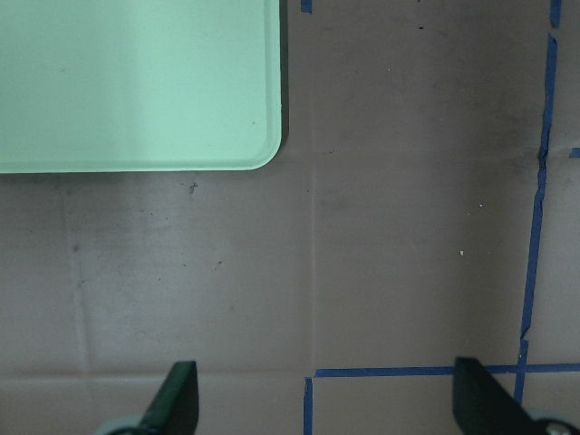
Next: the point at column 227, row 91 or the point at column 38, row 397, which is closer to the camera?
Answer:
The point at column 227, row 91.
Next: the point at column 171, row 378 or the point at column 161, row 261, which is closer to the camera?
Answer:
The point at column 171, row 378.
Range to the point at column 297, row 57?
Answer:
Looks like 40.0 centimetres.
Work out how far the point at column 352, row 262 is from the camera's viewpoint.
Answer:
The depth is 44.2 centimetres.
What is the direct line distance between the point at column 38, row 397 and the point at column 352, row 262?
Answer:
37.9 centimetres
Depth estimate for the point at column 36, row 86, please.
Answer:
That's 39.8 centimetres.
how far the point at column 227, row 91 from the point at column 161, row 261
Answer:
~18.5 centimetres
